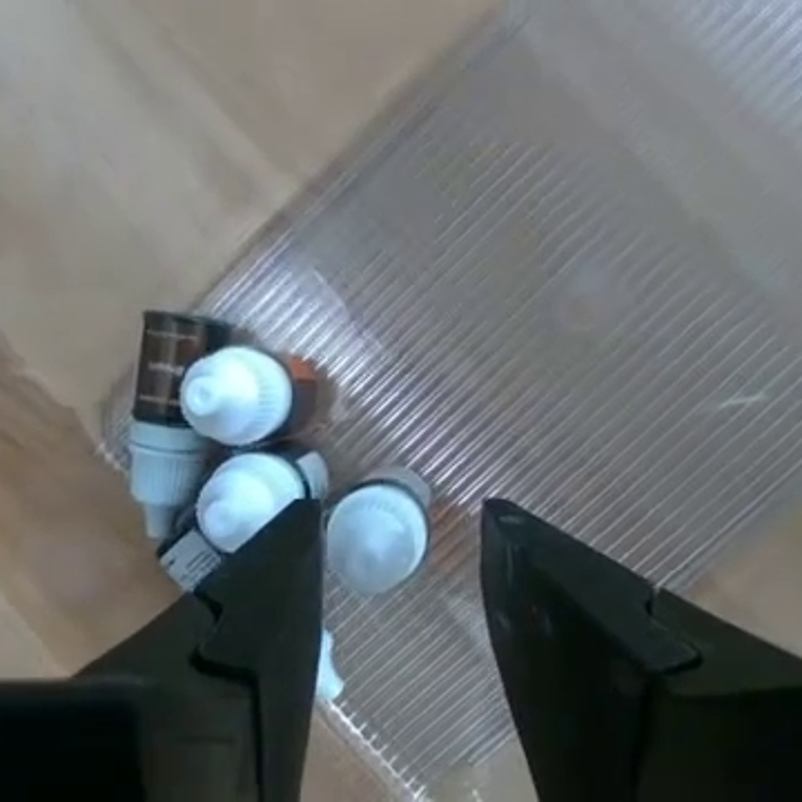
- What distance separates the white cap @ (235,390) from the camera? Tell me briefly.
- The camera is separated from the white cap @ (235,390) by 13.1 centimeters.
- Does a 1 centimeter opening suffice to grasp the white cap @ (235,390) across its width?
- Nope
- Please give distance of the white cap @ (235,390) from the white-capped bottle @ (379,522). Tell me briefly.
- The Euclidean distance from the white cap @ (235,390) to the white-capped bottle @ (379,522) measures 3.7 centimeters.
- What's the camera's distance to the white-capped bottle @ (379,522)? Tell me briefly.
- The white-capped bottle @ (379,522) has a depth from the camera of 13.8 centimeters.
